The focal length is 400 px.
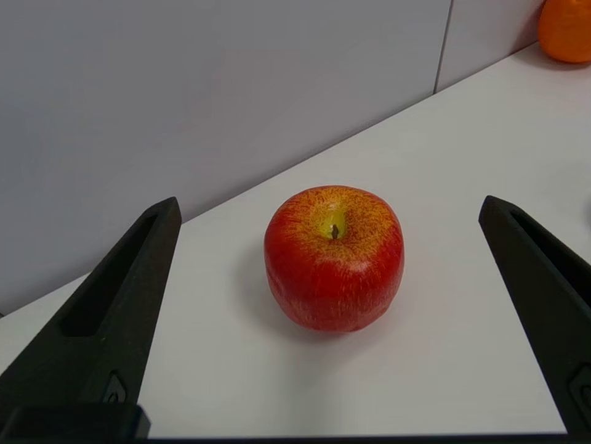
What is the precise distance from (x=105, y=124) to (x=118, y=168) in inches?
1.28

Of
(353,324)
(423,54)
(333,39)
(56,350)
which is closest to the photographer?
(56,350)

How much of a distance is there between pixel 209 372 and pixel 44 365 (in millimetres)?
181

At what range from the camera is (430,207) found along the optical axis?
0.977 ft

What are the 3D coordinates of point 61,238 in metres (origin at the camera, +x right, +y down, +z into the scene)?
(-0.158, 0.011, 0.270)

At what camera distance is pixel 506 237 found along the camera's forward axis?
0.11m

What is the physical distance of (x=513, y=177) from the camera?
0.31m

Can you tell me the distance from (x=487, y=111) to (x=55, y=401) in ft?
1.29

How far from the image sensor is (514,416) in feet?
0.66

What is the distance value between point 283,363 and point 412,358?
7.6 centimetres

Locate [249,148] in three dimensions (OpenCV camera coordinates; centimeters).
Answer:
(-3.5, -5.7, 30.9)

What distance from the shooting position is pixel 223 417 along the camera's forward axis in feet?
0.72

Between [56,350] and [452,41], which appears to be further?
[452,41]

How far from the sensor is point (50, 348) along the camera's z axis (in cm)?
7.1

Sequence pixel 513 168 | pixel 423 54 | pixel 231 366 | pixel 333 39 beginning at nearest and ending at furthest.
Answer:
pixel 231 366
pixel 333 39
pixel 513 168
pixel 423 54

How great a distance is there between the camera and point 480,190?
0.994ft

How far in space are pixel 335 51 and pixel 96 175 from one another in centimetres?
18.6

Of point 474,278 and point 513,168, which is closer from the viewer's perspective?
point 474,278

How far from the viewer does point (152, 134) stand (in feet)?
0.84

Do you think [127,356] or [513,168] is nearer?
[127,356]

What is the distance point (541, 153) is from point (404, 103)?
126 millimetres

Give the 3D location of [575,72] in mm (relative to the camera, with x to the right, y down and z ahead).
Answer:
(279, -149, 387)

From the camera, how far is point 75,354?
7.0 cm
